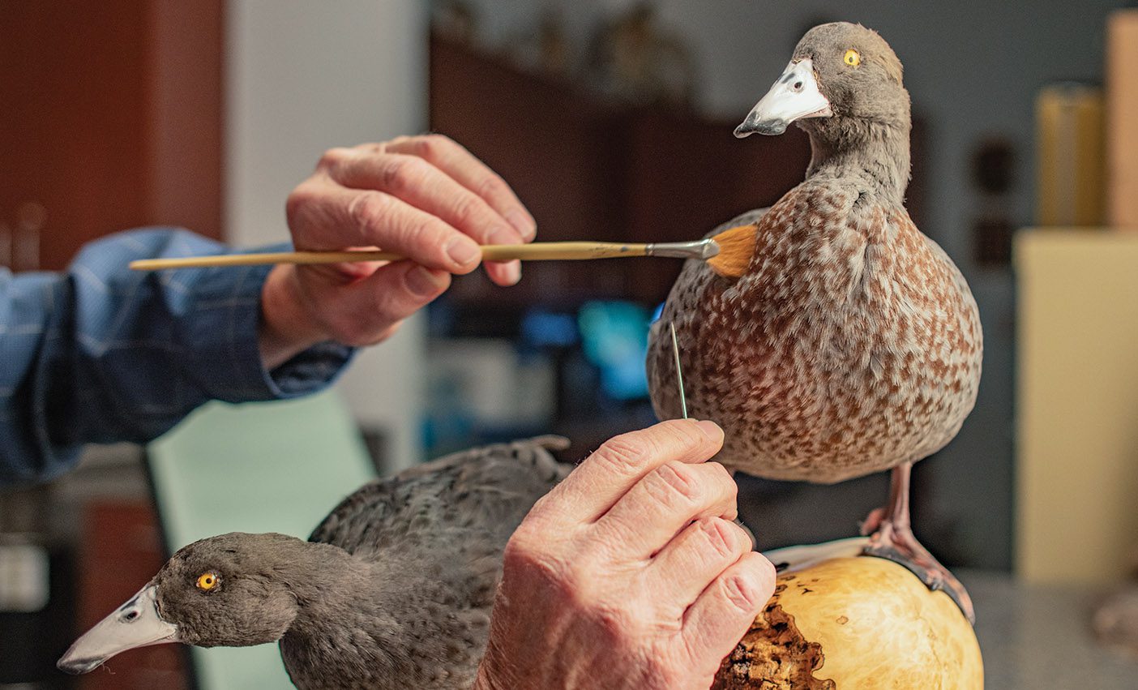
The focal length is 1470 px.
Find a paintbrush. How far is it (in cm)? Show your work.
Pixel: (712, 253)
Edges: (134, 262), (754, 248)
Span in the image = √((754 − 134)² + (262 − 248)²) = 620 px
Real span ≈ 20.5 cm
Depth = focal length × real span / span in the image = 1470 × 20.5 / 620 = 48.6 cm
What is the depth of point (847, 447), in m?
0.483
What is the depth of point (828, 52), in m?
0.470
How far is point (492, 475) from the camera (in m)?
0.547
